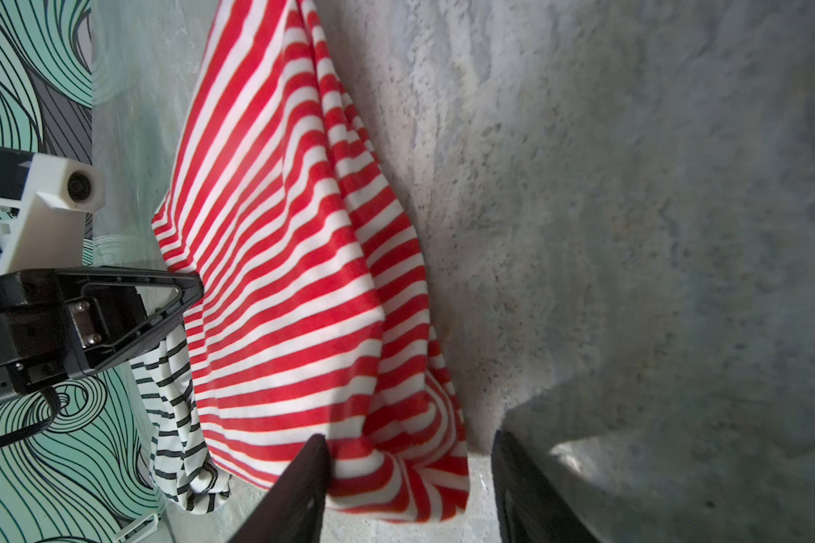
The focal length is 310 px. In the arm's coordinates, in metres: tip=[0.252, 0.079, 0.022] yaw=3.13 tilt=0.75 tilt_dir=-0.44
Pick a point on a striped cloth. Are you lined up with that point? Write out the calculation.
Striped cloth: at (315, 349)
Where the gripper would land if it went straight down: (404, 451)
Gap right in the image ~ -0.038 m
Gap up in the image ~ 0.022 m
Image right, in the arm's axes = (cos(yaw), sin(yaw)) = (cos(3.13), sin(3.13)) = (-1.000, 0.012)
Image up, in the arm's axes = (-sin(yaw), cos(yaw)) = (-0.012, -1.000)
Move = gap right * image right + gap up * image up = -0.038 * (-1.000, 0.012) + 0.022 * (-0.012, -1.000) = (0.038, -0.022) m
Target = tip + move = (0.252, 0.079) + (0.038, -0.022) = (0.290, 0.057) m
Distance to move = sqrt(0.038**2 + (-0.022)**2) = 0.044 m
Lined up (within 0.02 m)? 0.044 >= 0.02, so no
